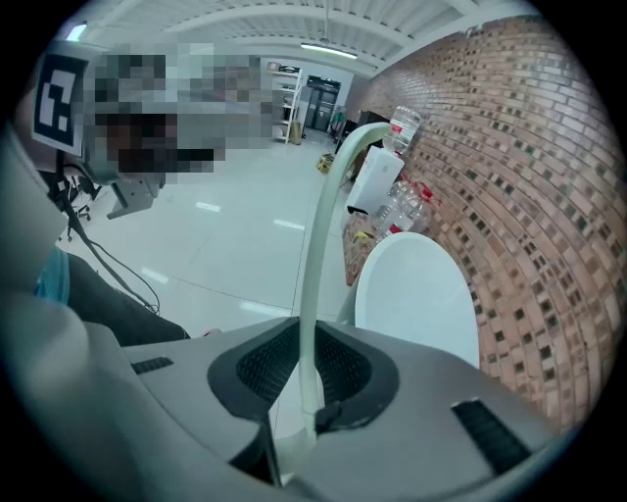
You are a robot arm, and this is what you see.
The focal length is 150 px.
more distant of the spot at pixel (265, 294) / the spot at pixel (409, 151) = the spot at pixel (409, 151)
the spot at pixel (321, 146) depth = 4.46 metres
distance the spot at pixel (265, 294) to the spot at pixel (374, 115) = 2.36 metres
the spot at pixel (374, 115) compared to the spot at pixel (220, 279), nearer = the spot at pixel (220, 279)
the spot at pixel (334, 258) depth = 1.30 metres
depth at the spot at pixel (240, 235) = 1.21 metres
